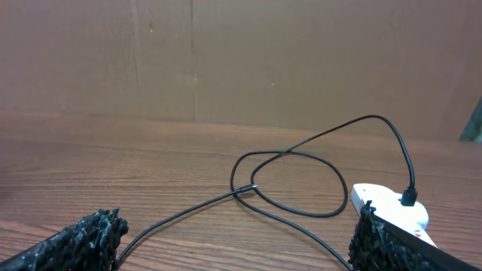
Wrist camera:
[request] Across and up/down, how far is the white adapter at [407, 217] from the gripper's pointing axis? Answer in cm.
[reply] right: 19.4 centimetres / down: 13.2 centimetres
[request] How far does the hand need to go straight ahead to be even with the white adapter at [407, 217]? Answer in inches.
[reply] 5.7 inches
